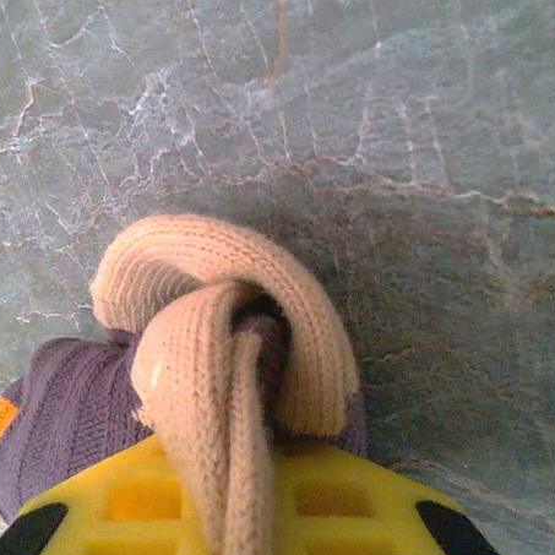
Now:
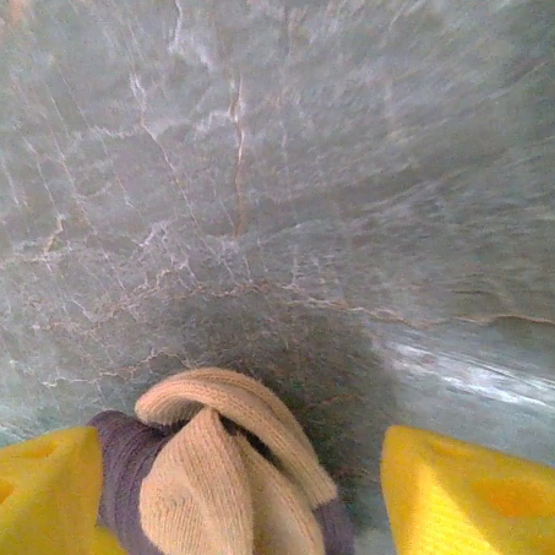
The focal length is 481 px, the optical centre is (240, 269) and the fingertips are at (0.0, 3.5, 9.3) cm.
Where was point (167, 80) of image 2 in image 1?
out of view
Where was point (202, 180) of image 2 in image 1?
out of view
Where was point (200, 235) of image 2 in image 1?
[215, 86]
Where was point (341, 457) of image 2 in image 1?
[402, 445]
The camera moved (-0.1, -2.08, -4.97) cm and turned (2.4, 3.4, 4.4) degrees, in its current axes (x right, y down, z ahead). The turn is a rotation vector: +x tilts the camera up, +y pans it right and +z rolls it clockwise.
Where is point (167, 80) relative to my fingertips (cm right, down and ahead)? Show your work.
Same point in image 1: out of view, so can't triangulate
Estimated depth ≈ 13.0 cm
Right of the camera = (x − centre x) × depth / focal length = (167 − 240) × 13.0 / 481 = -2.0 cm
Down from the camera = (y − centre y) × depth / focal length = (80 − 269) × 13.0 / 481 = -5.1 cm
From the fingertips = (right, down, depth) − fingertips = (-2.0, -5.1, 13.0) − (0.0, 3.5, 9.3) = (-2.0, -8.6, 3.7) cm
Is that point where the fingertips would close? no
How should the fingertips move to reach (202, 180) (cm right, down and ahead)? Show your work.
Same point in image 1: out of view, so can't triangulate
Estimated depth ≈ 13.5 cm
Right of the camera = (x − centre x) × depth / focal length = (202 − 240) × 13.5 / 481 = -1.1 cm
Down from the camera = (y − centre y) × depth / focal length = (180 − 269) × 13.5 / 481 = -2.5 cm
From the fingertips = (right, down, depth) − fingertips = (-1.1, -2.5, 13.5) − (0.0, 3.5, 9.3) = (-1.1, -6.0, 4.2) cm
Is that point where the fingertips would close? no
